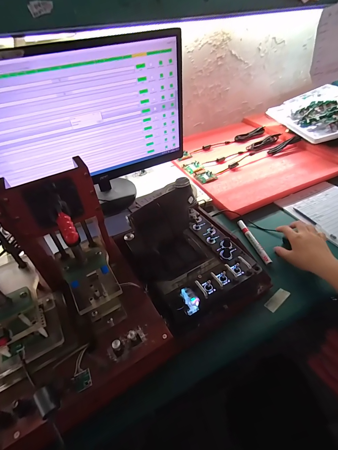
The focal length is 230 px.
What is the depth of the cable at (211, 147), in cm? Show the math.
Edges: (178, 158), (265, 130)
True size ≈ 35.0 cm
Size in the image = √((265 - 178)² + (158 - 130)²) = 91 px
Depth = focal length · true size / size in the image = 230 · 35.0 / 91 = 88.5 cm
